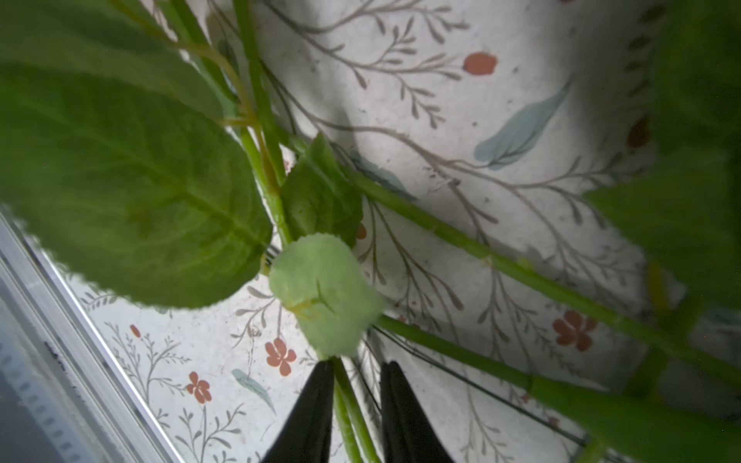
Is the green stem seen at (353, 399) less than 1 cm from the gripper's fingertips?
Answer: no
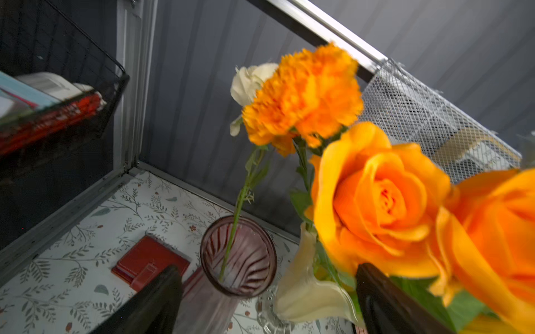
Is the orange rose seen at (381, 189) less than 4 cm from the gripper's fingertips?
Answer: no
